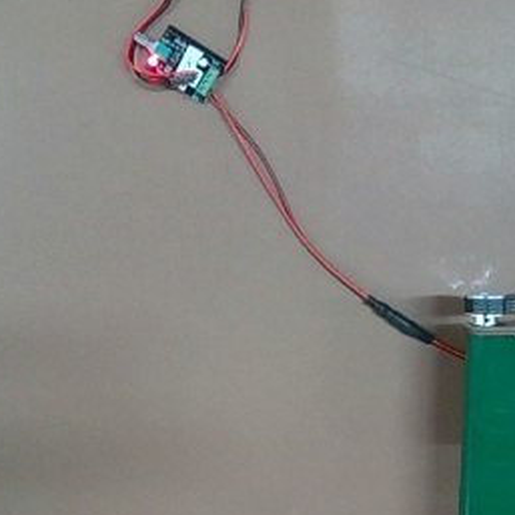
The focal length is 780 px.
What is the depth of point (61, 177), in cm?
57.6
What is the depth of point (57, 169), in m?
0.57
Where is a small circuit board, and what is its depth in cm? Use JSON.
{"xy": [195, 65], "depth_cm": 55.1}
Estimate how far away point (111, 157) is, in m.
0.57
